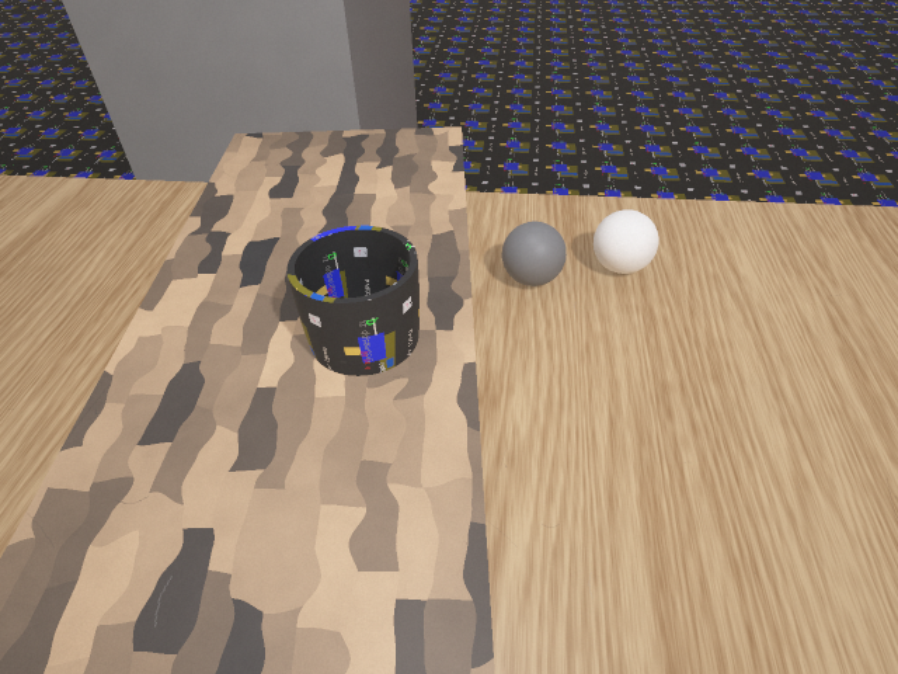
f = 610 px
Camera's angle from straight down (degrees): 47
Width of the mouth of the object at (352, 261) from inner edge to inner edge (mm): 65
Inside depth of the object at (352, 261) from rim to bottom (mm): 54
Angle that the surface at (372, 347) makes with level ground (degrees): 87
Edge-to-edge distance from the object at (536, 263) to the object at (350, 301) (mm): 67
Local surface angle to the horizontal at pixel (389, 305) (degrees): 89
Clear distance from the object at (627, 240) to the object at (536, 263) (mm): 22
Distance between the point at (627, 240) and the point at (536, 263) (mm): 62
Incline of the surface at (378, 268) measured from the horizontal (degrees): 88
